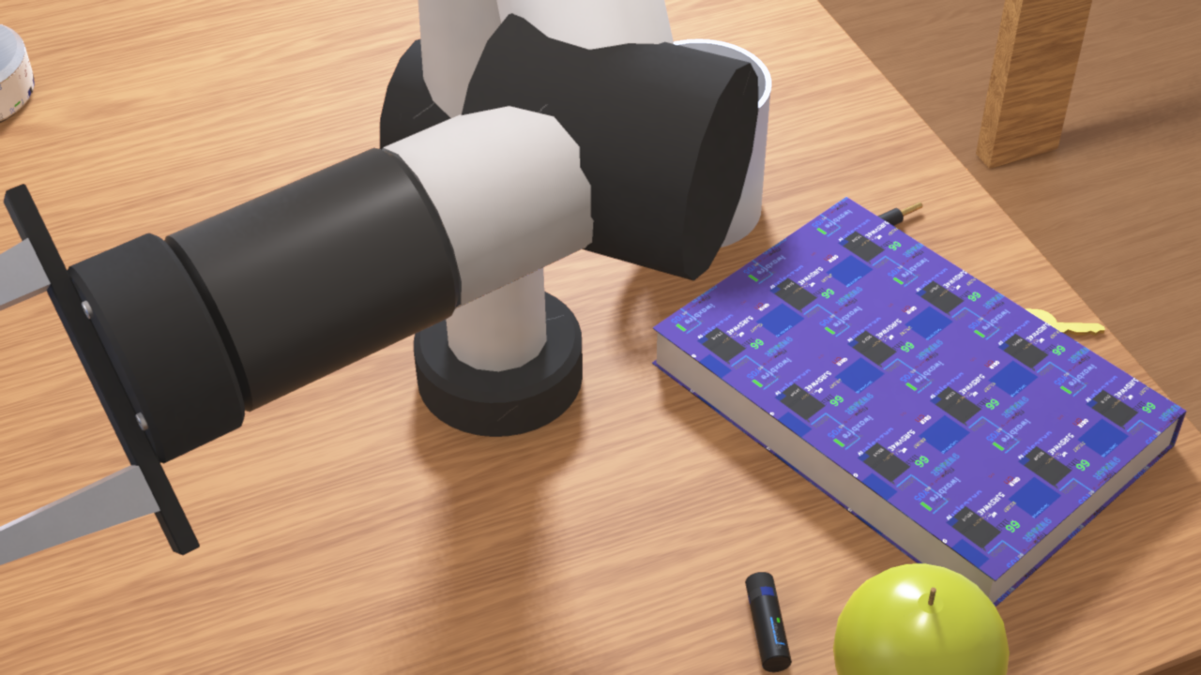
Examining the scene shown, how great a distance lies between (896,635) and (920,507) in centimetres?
11.5

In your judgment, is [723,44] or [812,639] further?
[723,44]

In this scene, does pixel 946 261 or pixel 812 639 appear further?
pixel 946 261

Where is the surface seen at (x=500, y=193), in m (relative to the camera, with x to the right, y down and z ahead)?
(-0.029, -0.042, 0.513)

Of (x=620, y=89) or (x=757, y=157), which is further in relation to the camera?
(x=757, y=157)

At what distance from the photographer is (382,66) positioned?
117.3 centimetres

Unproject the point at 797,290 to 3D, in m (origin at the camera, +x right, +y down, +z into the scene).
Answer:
(0.110, -0.027, 0.976)

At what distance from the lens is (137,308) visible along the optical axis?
0.472 meters

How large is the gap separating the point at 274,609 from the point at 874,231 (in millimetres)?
405

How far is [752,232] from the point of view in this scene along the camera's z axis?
105.3 centimetres

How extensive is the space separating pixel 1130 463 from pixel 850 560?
0.155 m

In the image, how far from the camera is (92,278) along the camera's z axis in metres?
0.477

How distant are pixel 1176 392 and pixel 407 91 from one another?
5.448ft

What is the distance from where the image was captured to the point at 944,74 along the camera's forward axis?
2.716 meters

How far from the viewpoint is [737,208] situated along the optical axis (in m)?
1.028

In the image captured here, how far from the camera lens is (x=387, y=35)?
1197mm

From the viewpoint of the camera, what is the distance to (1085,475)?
2.885 feet

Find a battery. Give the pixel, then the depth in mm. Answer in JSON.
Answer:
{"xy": [767, 622], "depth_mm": 835}
